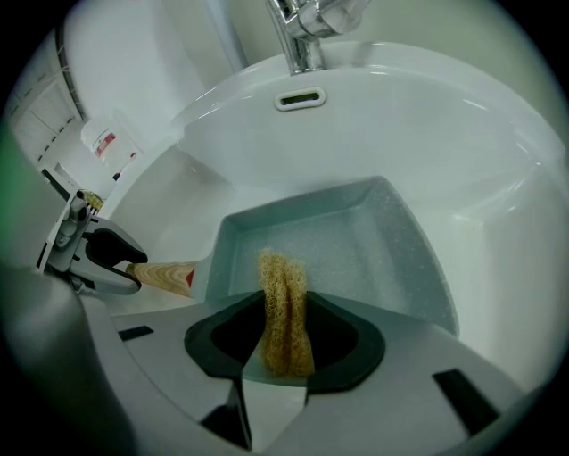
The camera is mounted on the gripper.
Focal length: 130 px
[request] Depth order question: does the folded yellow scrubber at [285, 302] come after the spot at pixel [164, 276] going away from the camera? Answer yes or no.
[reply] No.
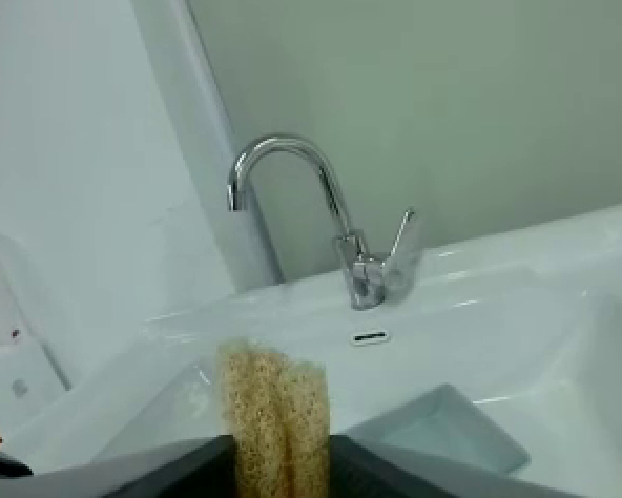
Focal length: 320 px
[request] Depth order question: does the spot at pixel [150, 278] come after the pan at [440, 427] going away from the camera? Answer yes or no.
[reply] Yes.
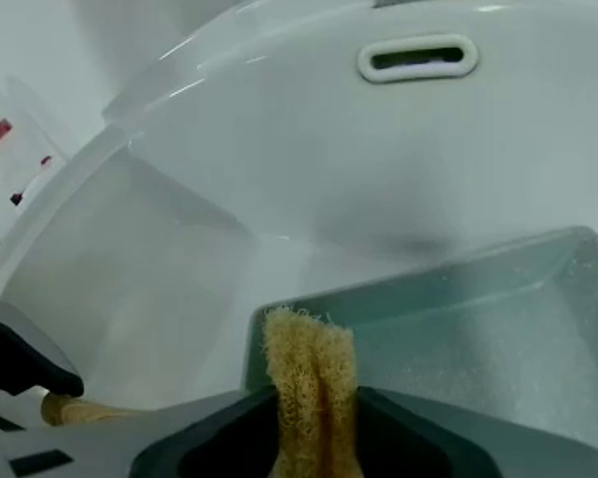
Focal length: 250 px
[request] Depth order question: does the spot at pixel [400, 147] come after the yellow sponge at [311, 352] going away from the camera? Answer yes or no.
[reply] Yes.
